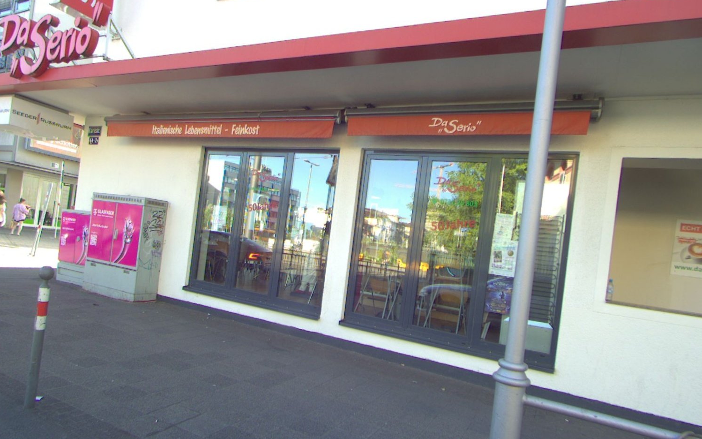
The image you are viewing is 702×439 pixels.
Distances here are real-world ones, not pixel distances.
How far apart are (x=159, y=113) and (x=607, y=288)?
7.38 metres

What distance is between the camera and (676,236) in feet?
21.8

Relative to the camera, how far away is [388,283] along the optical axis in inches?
267

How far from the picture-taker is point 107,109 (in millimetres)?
8463

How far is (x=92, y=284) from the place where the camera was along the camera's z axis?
7968mm

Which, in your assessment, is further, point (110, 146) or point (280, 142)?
point (110, 146)

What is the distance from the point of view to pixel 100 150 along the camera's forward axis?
8.99 m

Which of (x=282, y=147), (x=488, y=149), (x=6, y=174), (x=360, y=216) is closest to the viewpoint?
(x=488, y=149)

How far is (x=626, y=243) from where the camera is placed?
6873 millimetres

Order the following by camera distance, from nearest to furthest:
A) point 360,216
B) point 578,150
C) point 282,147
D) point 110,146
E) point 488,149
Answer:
point 578,150 < point 488,149 < point 360,216 < point 282,147 < point 110,146

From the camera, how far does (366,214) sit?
6.61 metres

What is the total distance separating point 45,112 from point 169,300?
14.6ft

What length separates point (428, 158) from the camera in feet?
20.1

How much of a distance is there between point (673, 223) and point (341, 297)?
465 centimetres

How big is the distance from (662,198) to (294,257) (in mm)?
6953

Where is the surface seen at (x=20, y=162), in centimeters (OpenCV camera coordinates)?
(-1756, -291, 2352)

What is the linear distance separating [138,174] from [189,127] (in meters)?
1.80

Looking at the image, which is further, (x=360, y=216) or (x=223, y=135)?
(x=223, y=135)

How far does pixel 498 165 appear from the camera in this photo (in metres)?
5.80

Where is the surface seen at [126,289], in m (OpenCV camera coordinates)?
(-3.81, 1.13, 7.55)

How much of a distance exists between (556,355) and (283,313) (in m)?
3.58

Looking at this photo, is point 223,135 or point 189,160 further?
point 189,160

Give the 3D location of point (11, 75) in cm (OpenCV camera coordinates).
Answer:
(-564, -231, 743)
